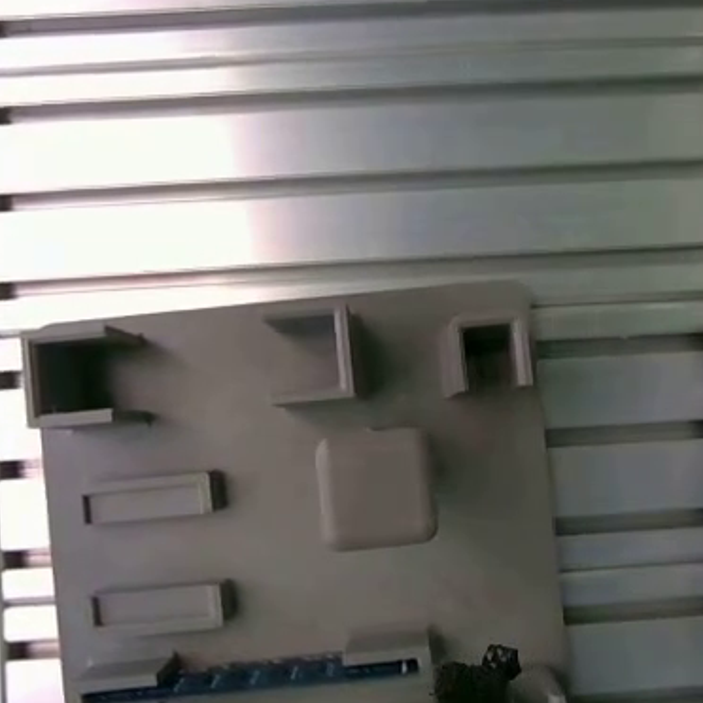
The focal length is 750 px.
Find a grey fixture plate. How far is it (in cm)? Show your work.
Location: (240, 388)
Endpoints: (55, 567), (551, 510)
Size in the image = √((551 - 55)² + (567 - 510)²) = 499 px
Physical size ≈ 21.6 cm
Depth = focal length × physical size / size in the image = 750 × 21.6 / 499 = 32.5 cm
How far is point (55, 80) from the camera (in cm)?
33.4
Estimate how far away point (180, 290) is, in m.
0.33
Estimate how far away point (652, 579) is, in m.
0.33
